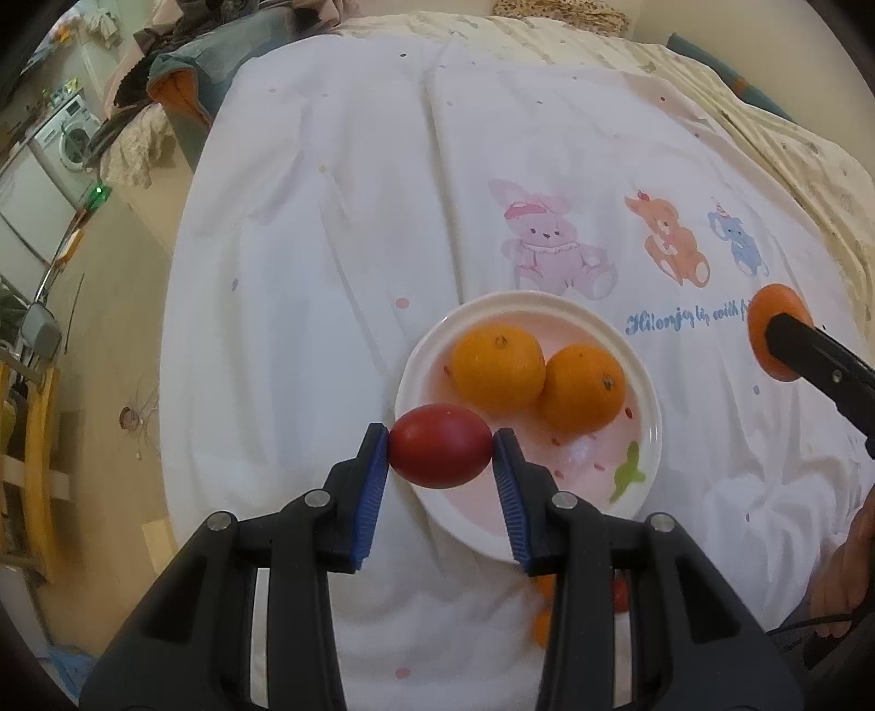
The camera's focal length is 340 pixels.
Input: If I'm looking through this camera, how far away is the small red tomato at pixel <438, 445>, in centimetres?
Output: 10.8 cm
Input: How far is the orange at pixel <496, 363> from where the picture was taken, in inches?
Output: 7.9 in
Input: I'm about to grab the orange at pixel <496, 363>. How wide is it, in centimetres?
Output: 6.1 cm
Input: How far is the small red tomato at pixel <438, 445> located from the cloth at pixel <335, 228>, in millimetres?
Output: 244 mm
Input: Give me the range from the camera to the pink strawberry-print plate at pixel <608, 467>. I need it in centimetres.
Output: 22.1 cm
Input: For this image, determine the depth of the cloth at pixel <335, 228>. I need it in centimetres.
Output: 28.3 cm
